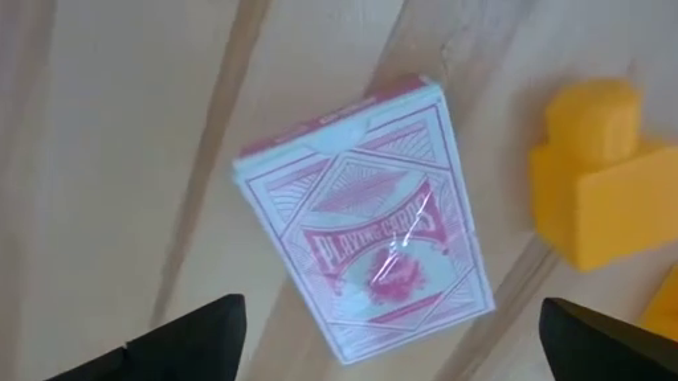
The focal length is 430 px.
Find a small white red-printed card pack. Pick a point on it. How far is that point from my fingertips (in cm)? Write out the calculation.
Where the fingertips would meet: at (397, 315), depth ≈ 10.9 cm
Small white red-printed card pack: at (350, 183), depth ≈ 12.8 cm
Ahead = object depth − fingertip depth = 12.8 − 10.9 = 1.9 cm
Right of the fingertips ≈ -1.2 cm
Down from the fingertips ≈ -3.6 cm
Total distance = √(ahead² + right² + down²) = √(1.9² + (-1.2)² + (-3.6)²) = 4.2 cm
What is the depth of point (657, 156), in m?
0.130
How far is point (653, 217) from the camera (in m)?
0.140
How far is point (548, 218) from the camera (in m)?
0.157
